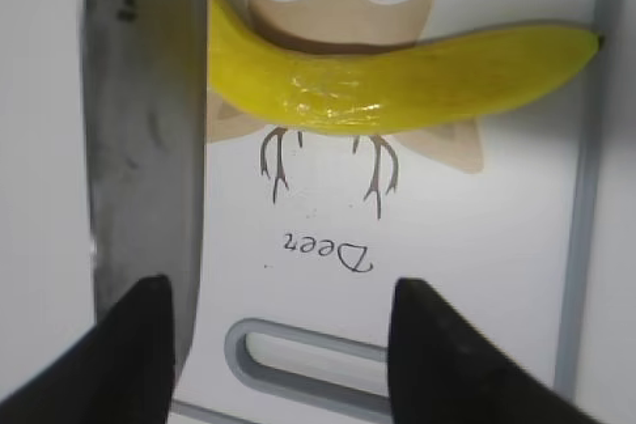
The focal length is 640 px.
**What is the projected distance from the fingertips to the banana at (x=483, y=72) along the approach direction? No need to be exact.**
14 cm along the approach axis.

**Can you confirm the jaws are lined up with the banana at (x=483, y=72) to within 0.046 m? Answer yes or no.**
no

